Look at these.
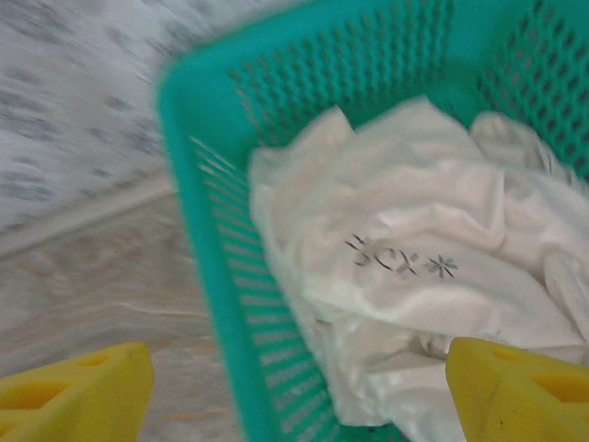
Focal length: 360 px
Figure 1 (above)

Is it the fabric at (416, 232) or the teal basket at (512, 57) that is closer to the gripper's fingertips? the fabric
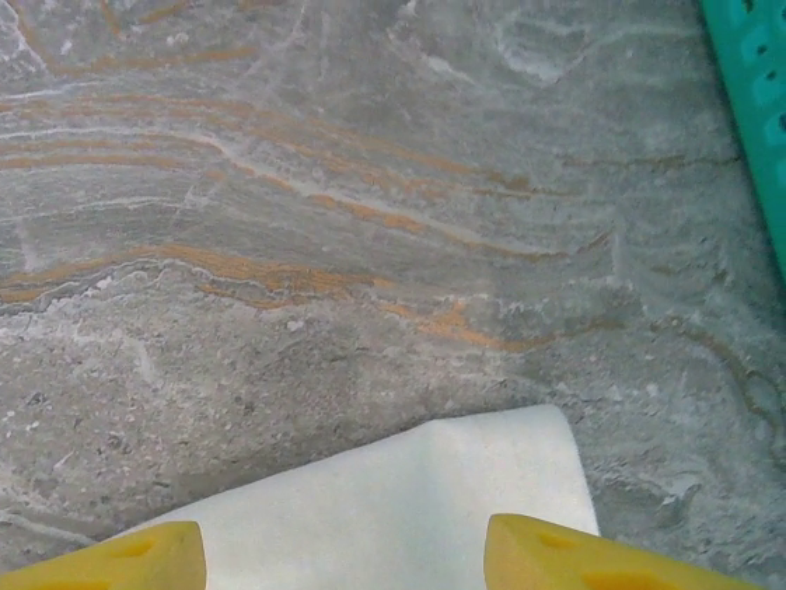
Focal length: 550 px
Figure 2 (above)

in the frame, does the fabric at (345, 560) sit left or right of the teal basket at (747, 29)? left
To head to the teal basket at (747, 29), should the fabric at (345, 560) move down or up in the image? up
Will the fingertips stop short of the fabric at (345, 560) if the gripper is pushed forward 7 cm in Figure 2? nope
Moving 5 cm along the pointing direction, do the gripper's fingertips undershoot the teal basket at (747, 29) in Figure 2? yep
